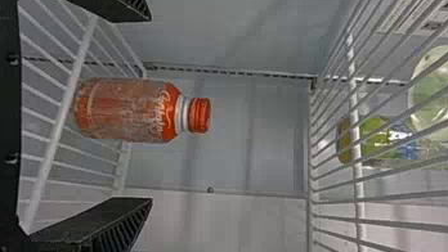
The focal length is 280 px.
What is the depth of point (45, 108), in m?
0.427
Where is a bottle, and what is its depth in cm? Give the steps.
Pixel: (134, 111)
Edge pixels: (74, 110), (210, 110)
Size in the image = 210 - 74 = 136 px
True size: about 12.9 cm
Depth = focal length * true size / size in the image = 280 * 12.9 / 136 = 26.6 cm
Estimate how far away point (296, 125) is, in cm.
47.0
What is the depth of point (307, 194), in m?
0.419
